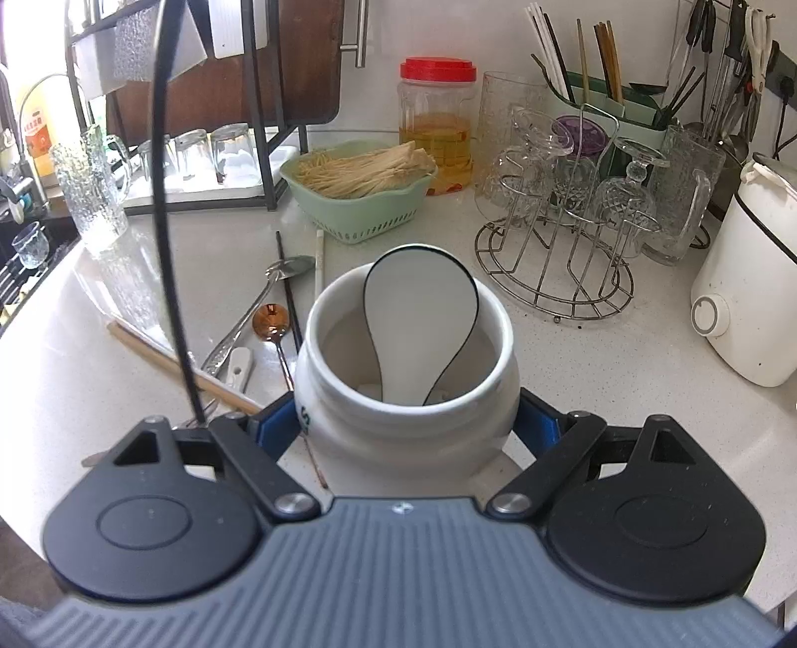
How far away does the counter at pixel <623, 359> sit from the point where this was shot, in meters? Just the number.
0.261
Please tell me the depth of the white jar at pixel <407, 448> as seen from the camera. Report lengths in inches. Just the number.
3.6
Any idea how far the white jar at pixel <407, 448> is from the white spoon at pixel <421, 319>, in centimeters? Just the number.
4.3
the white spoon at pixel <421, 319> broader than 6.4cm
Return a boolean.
False
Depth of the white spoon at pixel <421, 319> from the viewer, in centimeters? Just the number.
11.9
